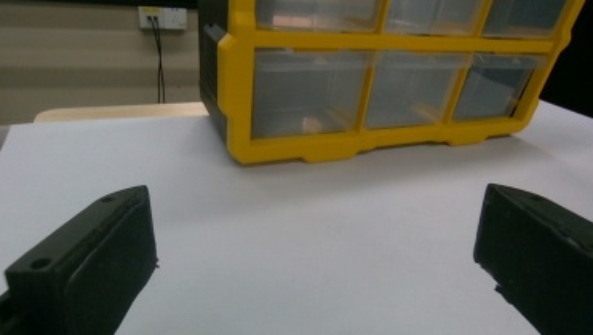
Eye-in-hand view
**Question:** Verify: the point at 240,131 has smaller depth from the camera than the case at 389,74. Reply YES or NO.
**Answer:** YES

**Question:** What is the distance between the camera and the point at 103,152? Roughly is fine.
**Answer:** approx. 315 mm

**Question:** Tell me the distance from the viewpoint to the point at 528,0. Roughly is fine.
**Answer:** approx. 370 mm

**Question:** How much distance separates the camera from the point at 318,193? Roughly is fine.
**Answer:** approx. 300 mm

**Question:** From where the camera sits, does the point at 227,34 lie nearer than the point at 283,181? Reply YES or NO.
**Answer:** YES

